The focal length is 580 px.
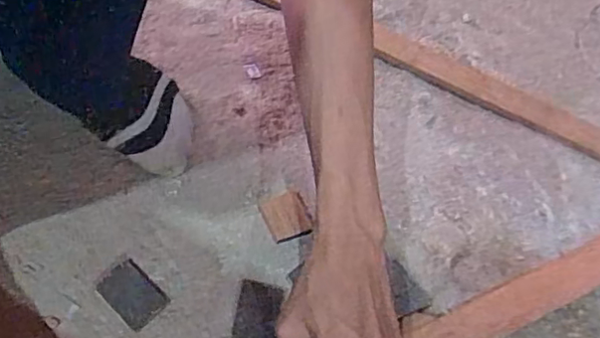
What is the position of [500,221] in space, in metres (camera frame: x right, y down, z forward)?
(0.181, 0.049, 0.585)

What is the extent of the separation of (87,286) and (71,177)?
10.5 cm

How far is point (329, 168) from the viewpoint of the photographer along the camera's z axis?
1.394 ft

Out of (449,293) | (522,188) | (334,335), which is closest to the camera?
(334,335)

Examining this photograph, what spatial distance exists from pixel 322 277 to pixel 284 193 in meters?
0.14

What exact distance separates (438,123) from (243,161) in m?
0.21

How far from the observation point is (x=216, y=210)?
0.52 metres

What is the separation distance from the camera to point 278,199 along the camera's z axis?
53.3 cm

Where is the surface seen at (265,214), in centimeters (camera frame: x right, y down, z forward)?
(-3.2, 4.0, 52.3)

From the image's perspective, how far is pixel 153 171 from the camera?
1.672 feet

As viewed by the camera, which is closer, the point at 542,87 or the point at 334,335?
the point at 334,335

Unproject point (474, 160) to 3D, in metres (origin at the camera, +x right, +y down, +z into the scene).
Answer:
(0.166, -0.008, 0.615)

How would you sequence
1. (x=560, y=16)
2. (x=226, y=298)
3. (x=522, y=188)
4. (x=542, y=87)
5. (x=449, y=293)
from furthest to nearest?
(x=560, y=16) > (x=542, y=87) > (x=522, y=188) > (x=449, y=293) > (x=226, y=298)

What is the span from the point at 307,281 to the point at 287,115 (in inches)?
8.54

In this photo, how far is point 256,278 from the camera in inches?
19.37

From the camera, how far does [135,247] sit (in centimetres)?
47.5

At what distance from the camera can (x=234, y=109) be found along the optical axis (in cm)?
57.6

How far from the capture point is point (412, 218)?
567 millimetres

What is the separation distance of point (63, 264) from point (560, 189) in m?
0.47

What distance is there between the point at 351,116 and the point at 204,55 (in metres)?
0.24

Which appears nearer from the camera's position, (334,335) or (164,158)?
(334,335)

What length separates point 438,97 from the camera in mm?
645

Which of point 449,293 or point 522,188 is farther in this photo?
point 522,188
